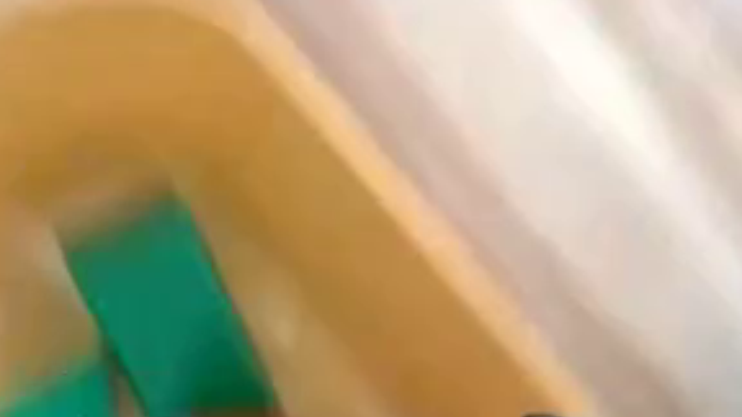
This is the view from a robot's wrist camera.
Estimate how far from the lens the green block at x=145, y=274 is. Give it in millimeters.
191 millimeters
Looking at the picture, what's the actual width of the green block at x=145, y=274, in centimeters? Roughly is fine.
3 centimeters
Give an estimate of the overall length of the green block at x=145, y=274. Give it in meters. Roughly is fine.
0.05 meters
